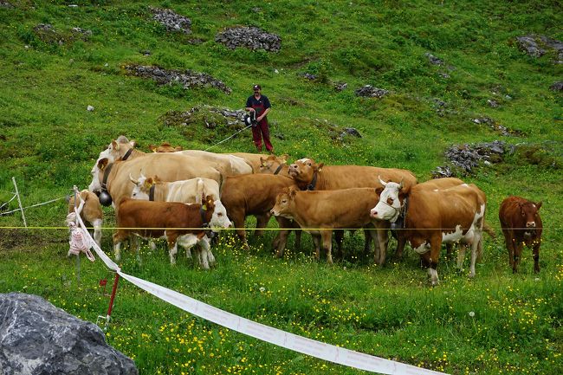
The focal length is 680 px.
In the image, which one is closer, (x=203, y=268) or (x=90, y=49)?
(x=203, y=268)

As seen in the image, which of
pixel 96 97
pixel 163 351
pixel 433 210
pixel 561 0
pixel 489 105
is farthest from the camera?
pixel 561 0

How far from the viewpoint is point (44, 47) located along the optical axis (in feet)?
91.4

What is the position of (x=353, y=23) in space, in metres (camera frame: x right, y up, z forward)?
(3.97, 8.98, 37.22)

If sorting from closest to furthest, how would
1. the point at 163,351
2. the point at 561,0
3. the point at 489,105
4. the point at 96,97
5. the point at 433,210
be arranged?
the point at 163,351, the point at 433,210, the point at 96,97, the point at 489,105, the point at 561,0

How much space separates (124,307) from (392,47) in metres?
27.5

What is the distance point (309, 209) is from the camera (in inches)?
531

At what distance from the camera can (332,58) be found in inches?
1302

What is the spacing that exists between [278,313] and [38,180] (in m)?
9.48

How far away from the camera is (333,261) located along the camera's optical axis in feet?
45.1

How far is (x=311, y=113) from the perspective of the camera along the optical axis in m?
26.8

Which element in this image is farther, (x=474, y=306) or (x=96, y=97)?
(x=96, y=97)

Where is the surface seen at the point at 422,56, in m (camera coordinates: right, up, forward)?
(7.12, 6.62, 34.31)

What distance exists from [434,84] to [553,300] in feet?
72.6

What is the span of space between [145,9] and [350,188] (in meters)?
23.3

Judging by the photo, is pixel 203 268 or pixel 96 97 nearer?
pixel 203 268

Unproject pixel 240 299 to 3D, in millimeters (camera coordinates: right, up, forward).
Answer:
(-631, -1714, 10406)

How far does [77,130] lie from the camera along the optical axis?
20516mm

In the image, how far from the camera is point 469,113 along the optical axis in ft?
94.4

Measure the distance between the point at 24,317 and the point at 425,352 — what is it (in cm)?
519

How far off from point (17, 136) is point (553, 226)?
48.8 ft

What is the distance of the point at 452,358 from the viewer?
9.16 m

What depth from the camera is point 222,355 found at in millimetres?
8688
